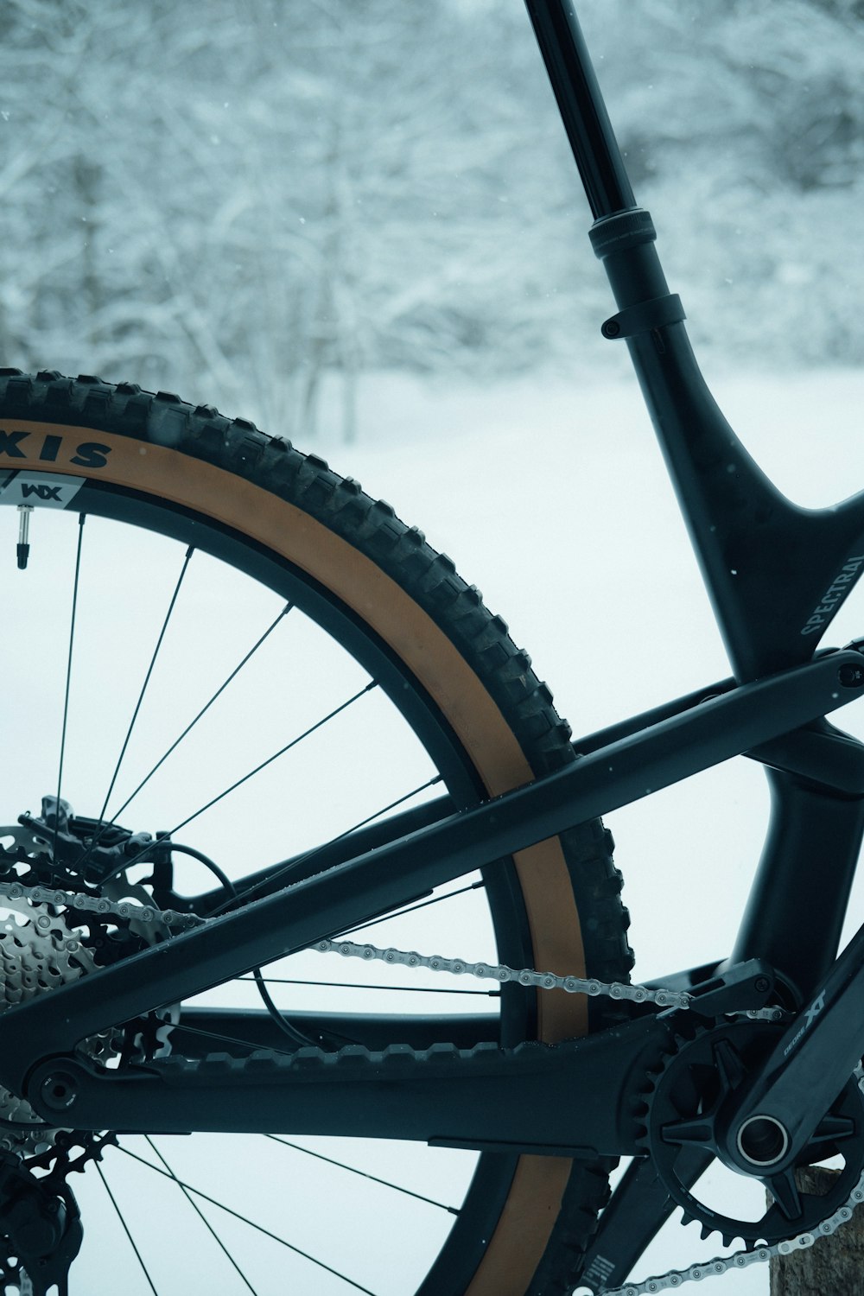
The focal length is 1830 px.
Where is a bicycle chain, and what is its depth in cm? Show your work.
Location: (527, 979)
Endpoints: (310, 948), (780, 1013)
Span in pixels = sqrt((780 - 310)^2 + (1013 - 948)^2) = 474 px
Physical span: about 27.3 cm
Distance from the camera = focal length * physical span / span in pixels = 1830 * 27.3 / 474 = 105.4 cm
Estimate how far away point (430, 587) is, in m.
1.049
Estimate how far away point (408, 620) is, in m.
1.053
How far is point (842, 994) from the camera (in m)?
1.023
